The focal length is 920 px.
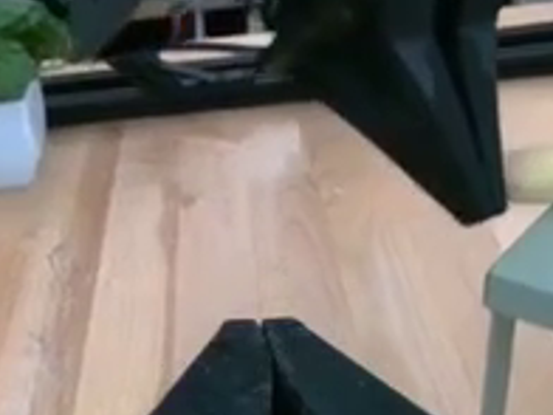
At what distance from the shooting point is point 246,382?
86 millimetres

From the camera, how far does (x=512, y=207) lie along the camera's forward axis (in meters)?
0.583

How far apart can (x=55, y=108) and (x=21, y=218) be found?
0.156 meters

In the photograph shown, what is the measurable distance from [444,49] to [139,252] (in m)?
0.331

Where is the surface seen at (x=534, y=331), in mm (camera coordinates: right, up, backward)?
(127, -62, -474)

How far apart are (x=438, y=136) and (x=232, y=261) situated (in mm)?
297

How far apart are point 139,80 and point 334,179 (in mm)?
208

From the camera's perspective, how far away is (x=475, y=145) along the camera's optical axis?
0.889 feet

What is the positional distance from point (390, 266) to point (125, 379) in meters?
0.169

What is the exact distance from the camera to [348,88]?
281mm

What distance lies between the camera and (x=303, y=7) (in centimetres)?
26.4

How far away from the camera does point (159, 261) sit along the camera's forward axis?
1.820 feet

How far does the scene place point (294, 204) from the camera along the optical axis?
60.5 cm

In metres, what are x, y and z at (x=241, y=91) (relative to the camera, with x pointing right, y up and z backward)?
(-0.031, 0.095, -0.750)

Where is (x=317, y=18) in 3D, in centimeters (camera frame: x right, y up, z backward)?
(1.1, 5.4, -26.3)

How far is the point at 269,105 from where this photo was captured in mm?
756

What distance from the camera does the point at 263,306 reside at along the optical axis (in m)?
0.506
